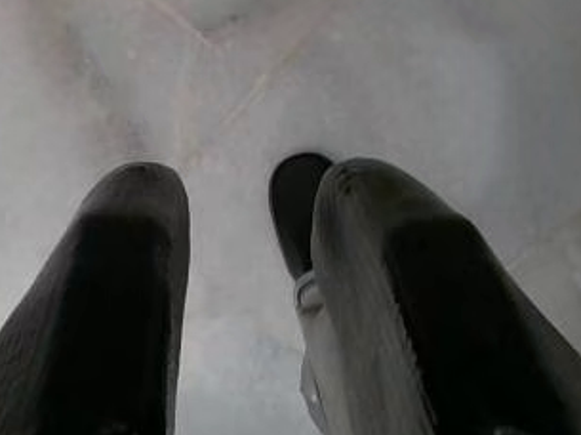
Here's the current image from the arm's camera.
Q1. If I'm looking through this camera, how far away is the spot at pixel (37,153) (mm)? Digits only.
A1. 675

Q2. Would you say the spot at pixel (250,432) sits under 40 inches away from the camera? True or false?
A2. true

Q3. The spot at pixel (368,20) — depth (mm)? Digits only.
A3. 657

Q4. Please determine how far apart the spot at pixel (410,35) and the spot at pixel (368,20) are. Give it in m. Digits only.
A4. 0.037

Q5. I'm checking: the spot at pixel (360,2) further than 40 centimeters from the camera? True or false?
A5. true

